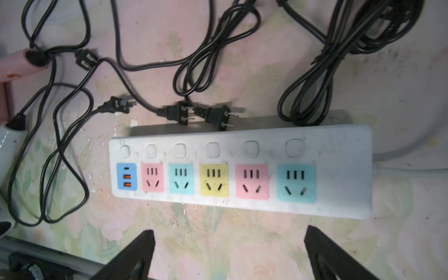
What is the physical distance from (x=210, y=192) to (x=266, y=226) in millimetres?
78

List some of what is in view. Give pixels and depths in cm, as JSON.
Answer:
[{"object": "paired plugs", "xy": [180, 114], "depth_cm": 20.1}, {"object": "power strip", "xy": [339, 169], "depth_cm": 13.6}]

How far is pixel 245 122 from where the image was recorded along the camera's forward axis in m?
0.190

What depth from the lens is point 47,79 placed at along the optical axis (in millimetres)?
303

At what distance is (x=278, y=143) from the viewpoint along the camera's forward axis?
15.2 cm

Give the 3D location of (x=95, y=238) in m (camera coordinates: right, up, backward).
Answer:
(-0.232, -0.156, -0.279)

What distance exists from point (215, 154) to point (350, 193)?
128 mm

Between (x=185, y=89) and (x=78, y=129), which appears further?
(x=78, y=129)

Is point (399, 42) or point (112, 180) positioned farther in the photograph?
point (112, 180)

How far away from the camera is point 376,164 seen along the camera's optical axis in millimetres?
153

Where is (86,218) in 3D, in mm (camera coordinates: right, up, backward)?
(-253, -126, -285)

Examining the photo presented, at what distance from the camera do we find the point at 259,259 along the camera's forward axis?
19.1 cm

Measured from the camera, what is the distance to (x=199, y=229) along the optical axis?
0.215 m

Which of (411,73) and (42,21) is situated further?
(42,21)

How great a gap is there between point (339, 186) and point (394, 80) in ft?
0.355

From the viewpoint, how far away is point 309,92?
168 mm

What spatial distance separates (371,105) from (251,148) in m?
0.123

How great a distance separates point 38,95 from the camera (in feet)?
1.021
